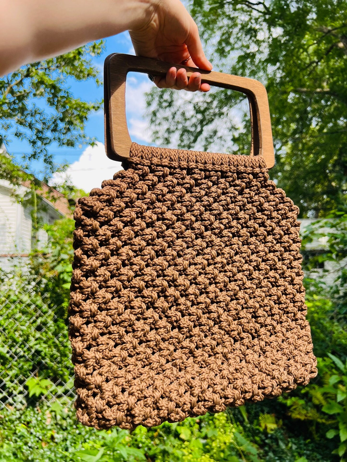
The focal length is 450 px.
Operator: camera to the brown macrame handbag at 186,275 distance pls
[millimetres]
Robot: approx. 505 millimetres
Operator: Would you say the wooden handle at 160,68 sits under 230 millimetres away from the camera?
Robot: no
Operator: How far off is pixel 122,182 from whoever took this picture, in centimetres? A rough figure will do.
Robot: approx. 48 centimetres
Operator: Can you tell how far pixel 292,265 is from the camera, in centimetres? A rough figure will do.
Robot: approx. 57 centimetres
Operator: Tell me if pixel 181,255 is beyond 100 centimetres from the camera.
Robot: no
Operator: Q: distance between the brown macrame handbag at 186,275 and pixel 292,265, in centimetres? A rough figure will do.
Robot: approx. 15 centimetres
